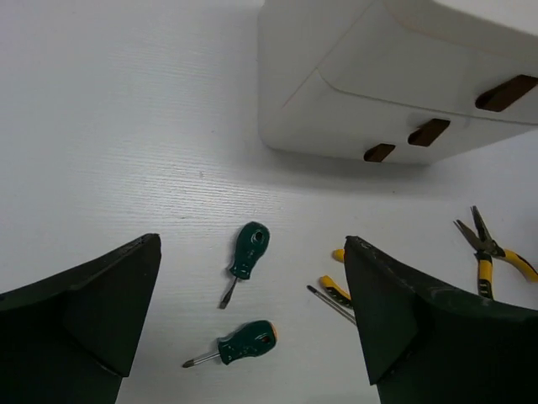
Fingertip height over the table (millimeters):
219
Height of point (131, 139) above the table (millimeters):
0
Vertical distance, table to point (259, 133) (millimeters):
0
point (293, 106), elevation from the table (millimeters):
99
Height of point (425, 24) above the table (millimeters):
235
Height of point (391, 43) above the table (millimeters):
214
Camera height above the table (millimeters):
364
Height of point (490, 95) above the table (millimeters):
192
